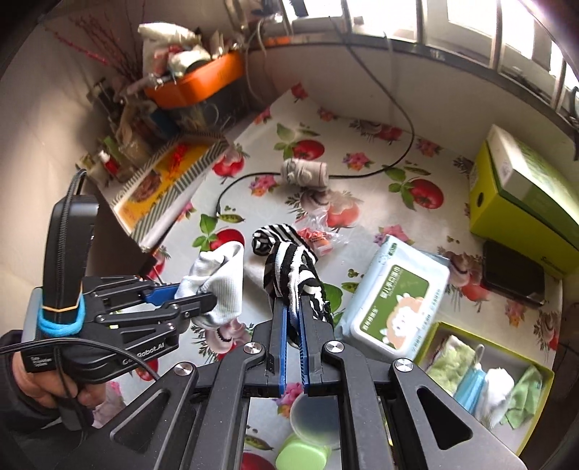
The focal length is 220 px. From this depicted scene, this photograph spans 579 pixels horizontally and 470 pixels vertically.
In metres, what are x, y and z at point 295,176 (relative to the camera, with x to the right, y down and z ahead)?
(0.011, -0.113, 0.351)

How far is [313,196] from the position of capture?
1.199ft

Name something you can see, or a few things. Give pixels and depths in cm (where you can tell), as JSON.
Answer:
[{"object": "green tray", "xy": [504, 352]}, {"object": "orange basket", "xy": [195, 83], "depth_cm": 36.2}, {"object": "yellow-green box", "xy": [520, 192]}, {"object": "black-and-white striped sock", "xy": [292, 273], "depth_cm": 12.4}]

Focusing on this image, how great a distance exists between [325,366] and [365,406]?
0.083ft

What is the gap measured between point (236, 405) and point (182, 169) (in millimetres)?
571

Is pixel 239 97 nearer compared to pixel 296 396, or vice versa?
pixel 296 396

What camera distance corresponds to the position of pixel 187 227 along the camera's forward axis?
0.393m

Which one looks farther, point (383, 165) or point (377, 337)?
point (383, 165)

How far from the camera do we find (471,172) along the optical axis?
0.303m

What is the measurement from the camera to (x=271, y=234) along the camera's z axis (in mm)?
296

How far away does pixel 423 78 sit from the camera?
259mm

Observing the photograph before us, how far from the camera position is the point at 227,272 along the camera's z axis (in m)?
0.194

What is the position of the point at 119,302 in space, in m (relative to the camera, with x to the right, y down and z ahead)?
(-0.149, 0.050, 0.150)

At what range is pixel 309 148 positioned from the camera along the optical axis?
0.427 m

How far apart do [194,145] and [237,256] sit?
1.627 feet

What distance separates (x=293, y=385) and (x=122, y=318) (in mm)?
208

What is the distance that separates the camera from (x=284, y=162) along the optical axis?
1.169ft

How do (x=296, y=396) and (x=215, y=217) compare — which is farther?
(x=215, y=217)
